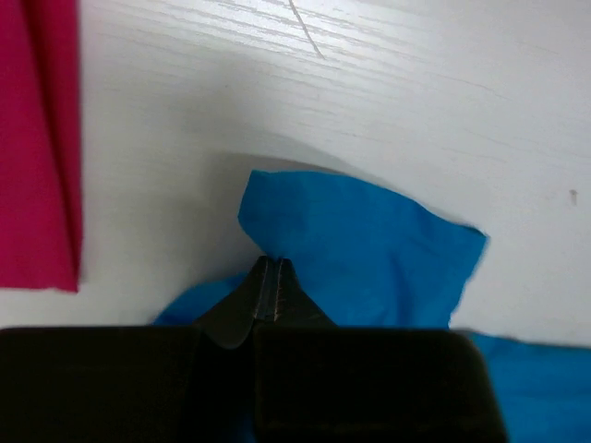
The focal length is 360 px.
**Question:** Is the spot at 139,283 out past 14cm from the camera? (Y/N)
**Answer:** Y.

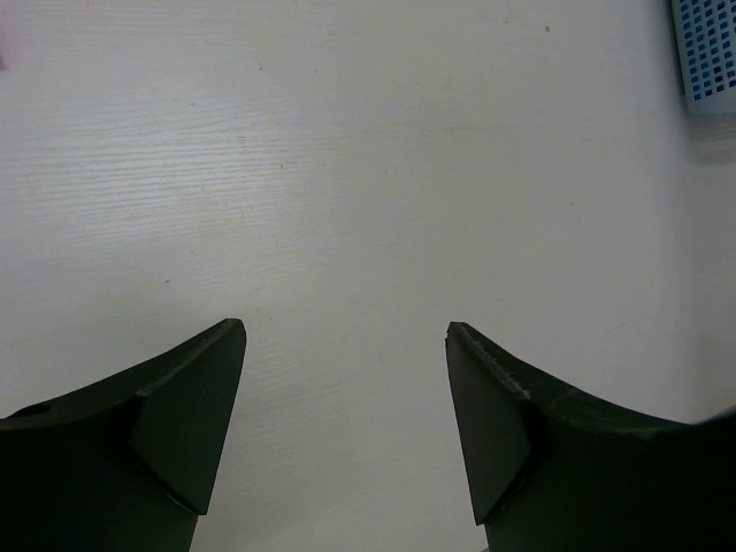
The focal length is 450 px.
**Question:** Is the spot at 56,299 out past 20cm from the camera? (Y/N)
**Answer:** Y.

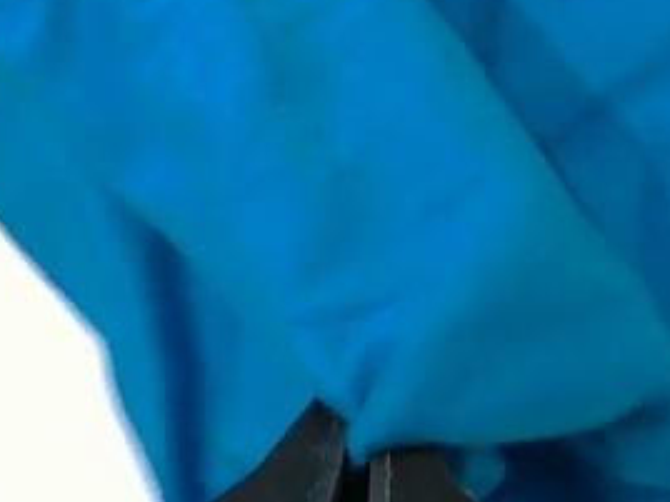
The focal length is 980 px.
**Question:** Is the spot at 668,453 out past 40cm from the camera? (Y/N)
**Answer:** N.

